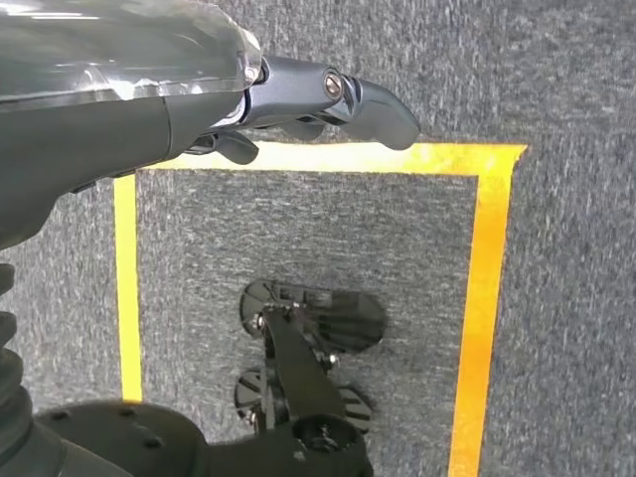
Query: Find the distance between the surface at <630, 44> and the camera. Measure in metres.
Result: 0.420
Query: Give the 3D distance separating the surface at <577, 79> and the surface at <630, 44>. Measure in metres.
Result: 0.053
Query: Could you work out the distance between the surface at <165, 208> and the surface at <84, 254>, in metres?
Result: 0.152
